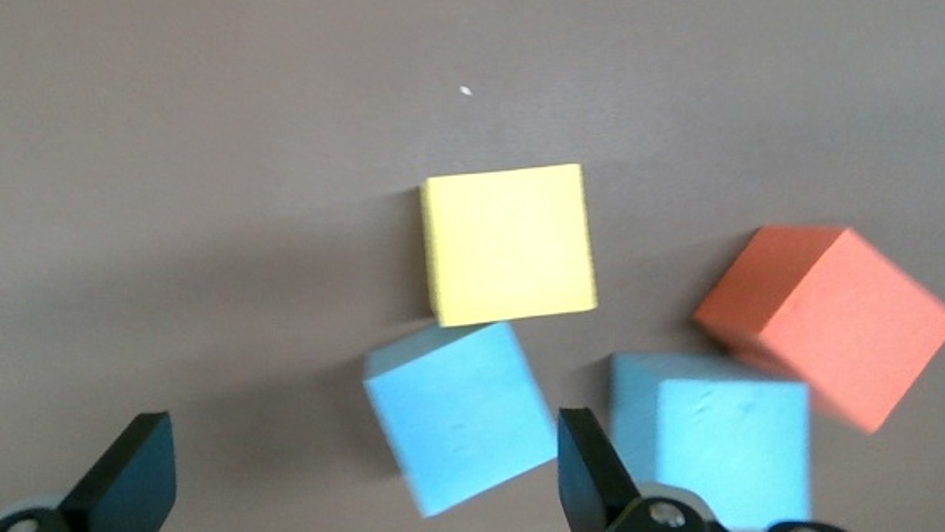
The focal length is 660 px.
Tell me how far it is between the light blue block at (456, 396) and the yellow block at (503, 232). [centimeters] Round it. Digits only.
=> 7
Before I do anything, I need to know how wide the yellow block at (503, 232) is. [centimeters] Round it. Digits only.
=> 7
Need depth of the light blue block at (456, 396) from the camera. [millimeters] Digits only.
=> 263
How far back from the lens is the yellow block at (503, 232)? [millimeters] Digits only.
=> 262
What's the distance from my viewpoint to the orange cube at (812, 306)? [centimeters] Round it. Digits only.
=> 26
